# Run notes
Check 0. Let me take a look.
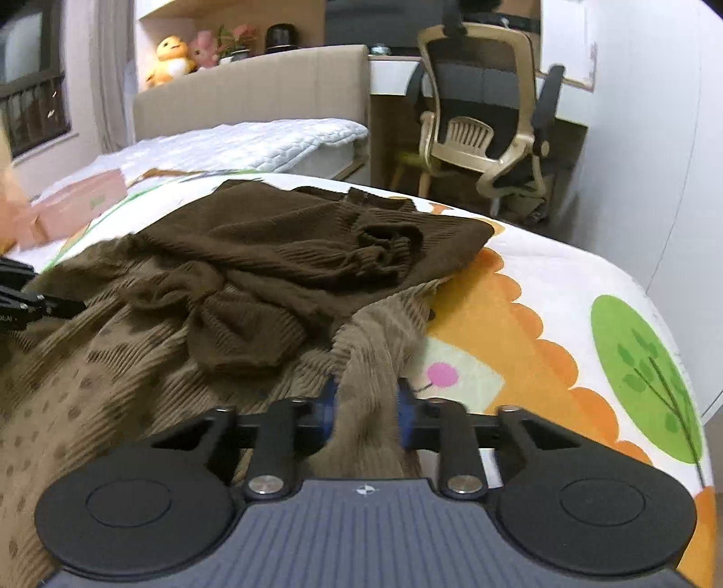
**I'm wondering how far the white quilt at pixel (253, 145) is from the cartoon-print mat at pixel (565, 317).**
Roughly 84.5cm.

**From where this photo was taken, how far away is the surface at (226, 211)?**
26.1cm.

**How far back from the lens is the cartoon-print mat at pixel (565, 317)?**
21.2cm, roughly.

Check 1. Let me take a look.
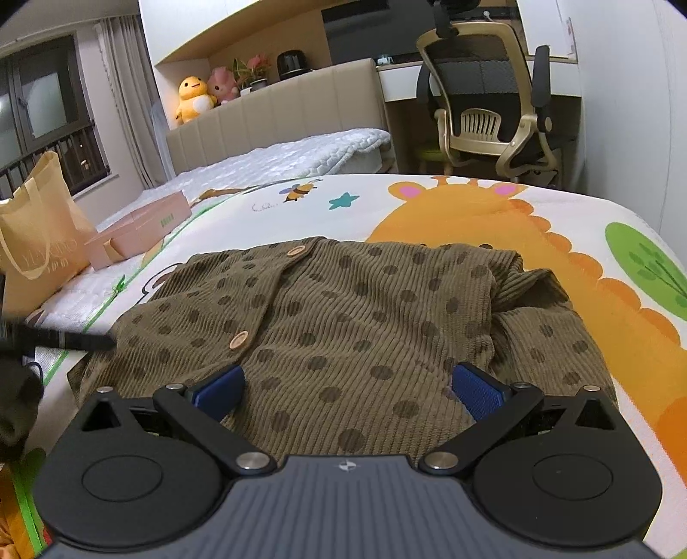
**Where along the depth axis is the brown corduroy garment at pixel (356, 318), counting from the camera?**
Looks like 17.2cm.

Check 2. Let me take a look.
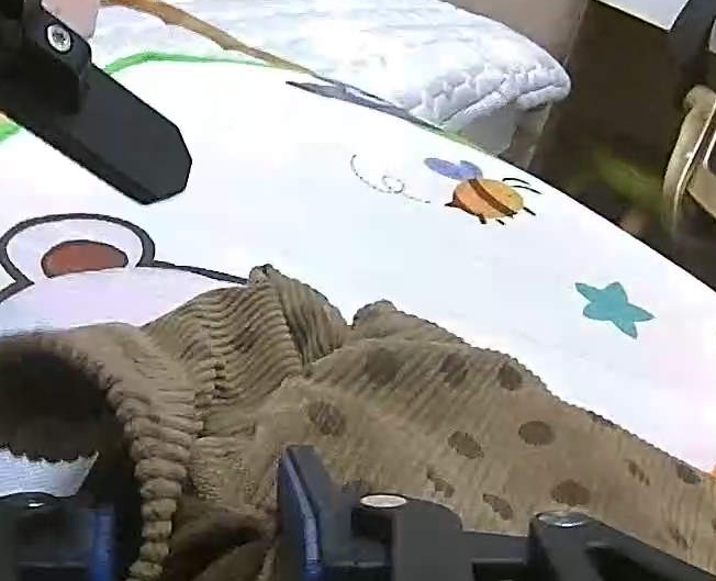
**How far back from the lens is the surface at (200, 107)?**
The surface at (200, 107) sits about 48.1cm away.

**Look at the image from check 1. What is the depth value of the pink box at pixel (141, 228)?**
Depth: 51.3cm.

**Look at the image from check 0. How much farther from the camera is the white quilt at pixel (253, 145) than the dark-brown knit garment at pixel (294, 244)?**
57.6cm, approximately.

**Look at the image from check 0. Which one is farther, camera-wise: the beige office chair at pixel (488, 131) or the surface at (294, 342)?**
That would be the beige office chair at pixel (488, 131).

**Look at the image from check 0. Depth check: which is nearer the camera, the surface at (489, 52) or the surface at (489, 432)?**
Looks like the surface at (489, 432).

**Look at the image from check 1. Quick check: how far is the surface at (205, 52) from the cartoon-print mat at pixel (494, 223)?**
The distance is about 245.1cm.

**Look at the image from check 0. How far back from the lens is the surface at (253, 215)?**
The camera is 26.0cm from the surface at (253, 215).

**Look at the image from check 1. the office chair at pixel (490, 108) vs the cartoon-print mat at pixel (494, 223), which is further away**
My answer is the office chair.

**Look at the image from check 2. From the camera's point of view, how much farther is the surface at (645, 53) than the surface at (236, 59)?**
Roughly 91.4cm farther from the camera.

